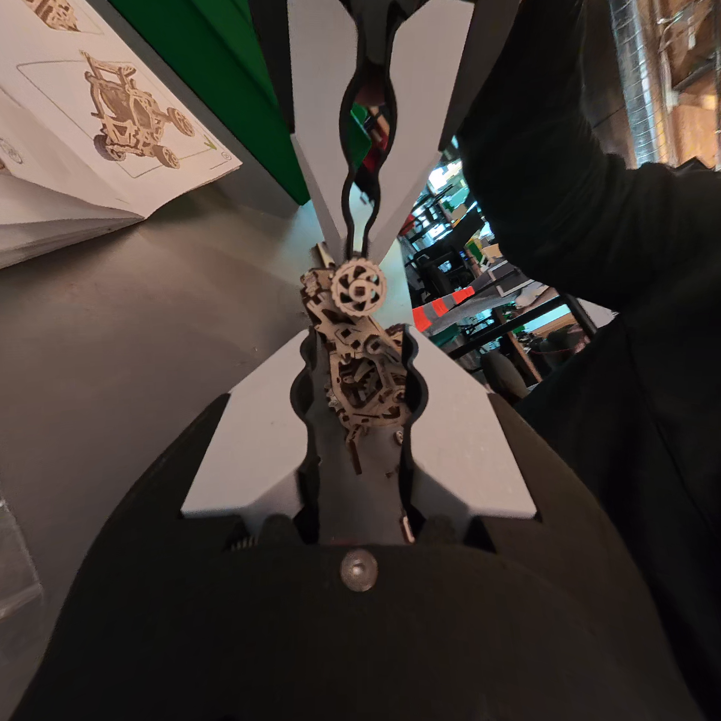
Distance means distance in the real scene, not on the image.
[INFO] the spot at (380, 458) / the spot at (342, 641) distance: 7.8 inches
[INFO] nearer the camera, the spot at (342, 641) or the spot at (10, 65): the spot at (342, 641)
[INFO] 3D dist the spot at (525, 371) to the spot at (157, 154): 109.6 inches
